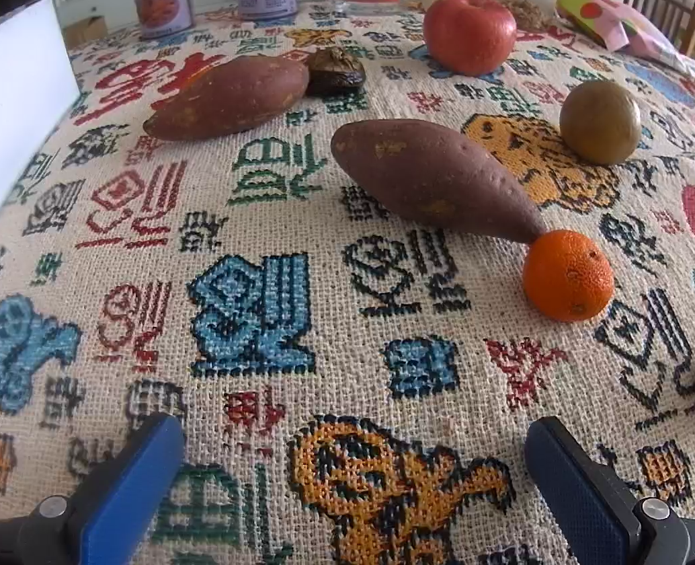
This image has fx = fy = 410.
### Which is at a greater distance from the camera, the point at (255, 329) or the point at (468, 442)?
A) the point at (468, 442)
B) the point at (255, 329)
B

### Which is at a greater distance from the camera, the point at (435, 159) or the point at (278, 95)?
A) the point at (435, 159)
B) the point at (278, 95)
B

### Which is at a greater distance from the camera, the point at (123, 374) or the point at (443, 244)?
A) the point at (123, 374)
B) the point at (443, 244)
B

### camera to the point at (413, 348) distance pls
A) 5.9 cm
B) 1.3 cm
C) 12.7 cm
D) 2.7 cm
C

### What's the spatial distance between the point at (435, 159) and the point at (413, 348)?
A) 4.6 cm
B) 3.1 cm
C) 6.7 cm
C

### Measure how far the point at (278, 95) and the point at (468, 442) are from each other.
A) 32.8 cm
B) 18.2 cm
B

